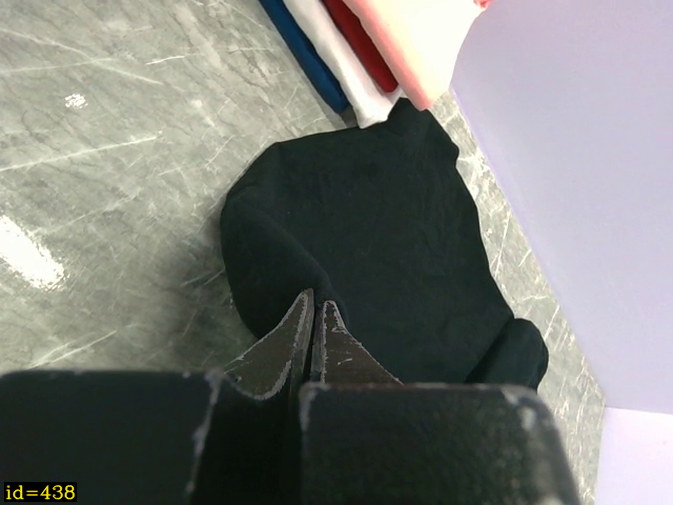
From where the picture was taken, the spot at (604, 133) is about 521 millimetres away.
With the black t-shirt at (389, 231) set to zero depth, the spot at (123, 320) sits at -173 millimetres.
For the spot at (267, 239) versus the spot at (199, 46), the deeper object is the spot at (199, 46).
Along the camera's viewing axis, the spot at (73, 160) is 243 millimetres out.
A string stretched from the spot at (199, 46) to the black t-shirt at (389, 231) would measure 239 millimetres.
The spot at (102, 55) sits 261 millimetres from the camera.
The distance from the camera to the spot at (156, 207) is 274 millimetres.
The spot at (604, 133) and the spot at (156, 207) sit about 541 millimetres from each other.
